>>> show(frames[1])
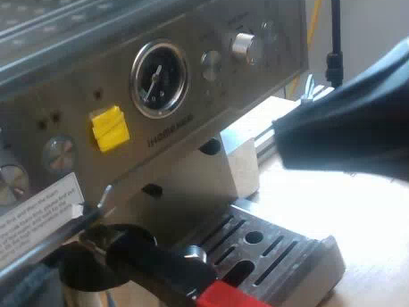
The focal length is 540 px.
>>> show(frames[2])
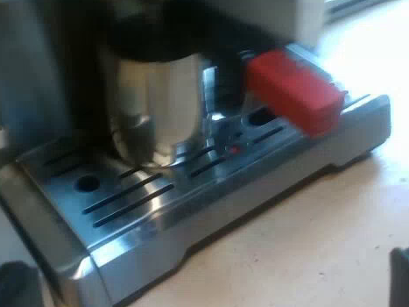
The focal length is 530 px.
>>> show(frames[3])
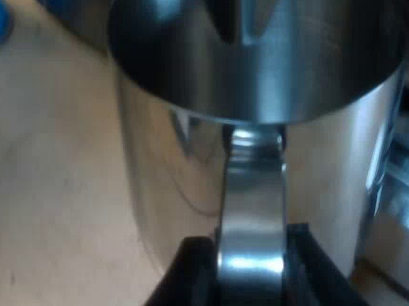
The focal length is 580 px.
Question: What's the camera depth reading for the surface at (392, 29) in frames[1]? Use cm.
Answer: Around 158.9 cm.

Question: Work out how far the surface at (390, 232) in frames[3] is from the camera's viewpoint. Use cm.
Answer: Around 25.8 cm.

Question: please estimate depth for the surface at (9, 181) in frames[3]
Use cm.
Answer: Around 33.4 cm.

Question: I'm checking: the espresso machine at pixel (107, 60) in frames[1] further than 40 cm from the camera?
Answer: No.

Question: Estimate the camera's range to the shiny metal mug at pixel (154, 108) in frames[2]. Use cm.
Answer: Around 37.5 cm.

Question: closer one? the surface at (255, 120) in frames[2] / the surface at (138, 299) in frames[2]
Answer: The surface at (138, 299) in frames[2].

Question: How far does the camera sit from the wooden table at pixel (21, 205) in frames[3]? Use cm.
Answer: Around 32.6 cm.

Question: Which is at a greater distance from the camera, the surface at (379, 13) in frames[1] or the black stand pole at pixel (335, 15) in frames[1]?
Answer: The surface at (379, 13) in frames[1].

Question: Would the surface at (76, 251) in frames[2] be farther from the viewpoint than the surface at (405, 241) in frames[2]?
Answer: No.

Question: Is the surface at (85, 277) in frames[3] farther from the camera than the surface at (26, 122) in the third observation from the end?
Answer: Yes.

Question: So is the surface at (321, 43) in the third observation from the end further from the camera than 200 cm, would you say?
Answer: No.

